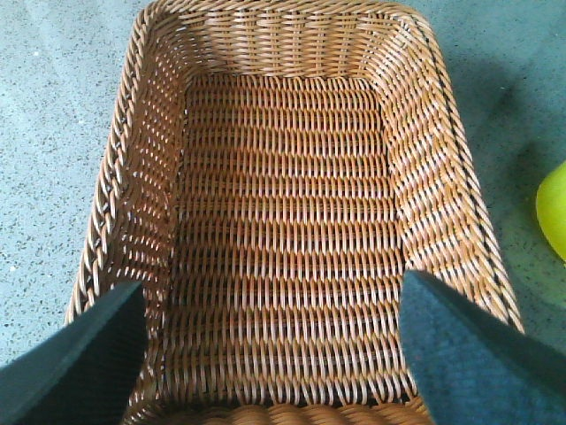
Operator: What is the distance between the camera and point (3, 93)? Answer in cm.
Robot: 39.0
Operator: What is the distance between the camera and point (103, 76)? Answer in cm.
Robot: 40.4
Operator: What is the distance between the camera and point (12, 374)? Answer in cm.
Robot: 6.8
